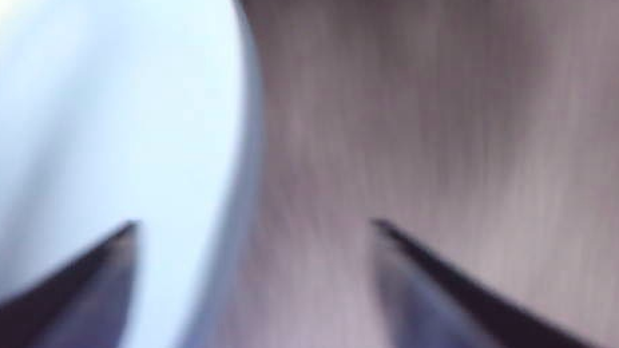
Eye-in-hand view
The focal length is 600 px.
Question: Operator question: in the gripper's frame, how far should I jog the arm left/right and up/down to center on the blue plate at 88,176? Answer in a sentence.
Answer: It's 70 millimeters to the left and 41 millimeters down in the gripper's frame.

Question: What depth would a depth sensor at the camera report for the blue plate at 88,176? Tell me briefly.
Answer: Roughly 252 millimeters.

